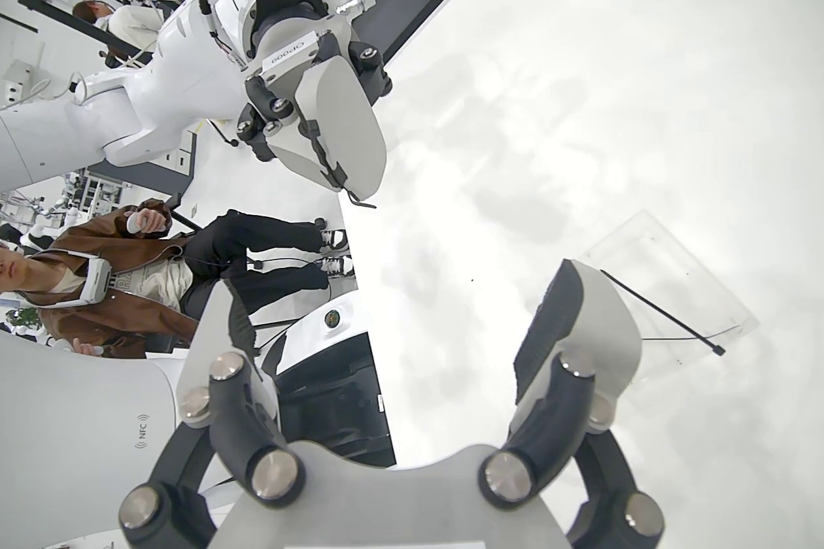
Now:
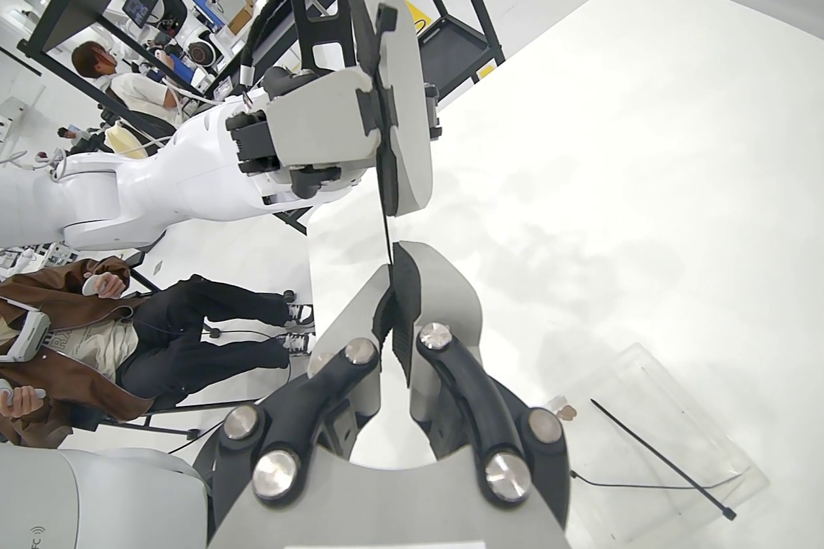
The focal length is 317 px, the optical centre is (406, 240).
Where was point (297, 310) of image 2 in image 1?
[329, 236]
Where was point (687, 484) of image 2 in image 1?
[688, 335]
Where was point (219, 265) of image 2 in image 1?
[251, 198]
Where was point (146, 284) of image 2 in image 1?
[188, 224]
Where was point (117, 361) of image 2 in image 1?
[178, 294]
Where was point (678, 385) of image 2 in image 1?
[684, 249]
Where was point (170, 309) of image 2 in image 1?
[215, 243]
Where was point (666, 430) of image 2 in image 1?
[669, 290]
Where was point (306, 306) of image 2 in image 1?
[337, 231]
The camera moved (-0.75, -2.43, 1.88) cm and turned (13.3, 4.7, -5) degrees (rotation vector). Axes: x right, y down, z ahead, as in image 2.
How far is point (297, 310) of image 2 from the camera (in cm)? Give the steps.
Same point in image 1: (329, 236)
Lens distortion: small
Corrected for the turn = (329, 236) rotated by (-13.3, -4.7, 5) degrees = (296, 303)
Parallax in y = 303 - 310 = -7 px, too small to triangulate
Depth ~ 118.0 cm
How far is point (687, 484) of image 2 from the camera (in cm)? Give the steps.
Same point in image 1: (688, 335)
Lens distortion: too large to triangulate
Depth ~ 17.6 cm
